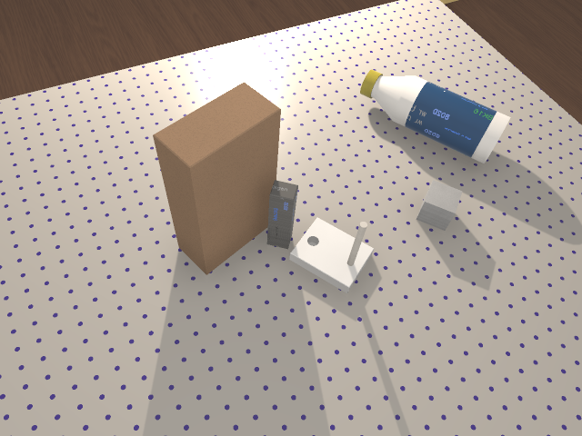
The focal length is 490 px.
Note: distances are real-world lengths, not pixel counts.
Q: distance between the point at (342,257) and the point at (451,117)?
198 mm
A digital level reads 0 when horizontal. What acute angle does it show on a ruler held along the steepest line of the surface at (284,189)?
0°
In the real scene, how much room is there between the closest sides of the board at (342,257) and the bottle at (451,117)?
161 mm
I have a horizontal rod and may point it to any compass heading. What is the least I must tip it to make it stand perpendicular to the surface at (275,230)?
0°
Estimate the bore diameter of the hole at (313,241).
11 mm
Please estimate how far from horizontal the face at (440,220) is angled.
90°
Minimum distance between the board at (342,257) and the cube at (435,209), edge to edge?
65 mm
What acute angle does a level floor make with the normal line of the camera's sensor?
55°
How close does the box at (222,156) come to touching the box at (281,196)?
5 mm
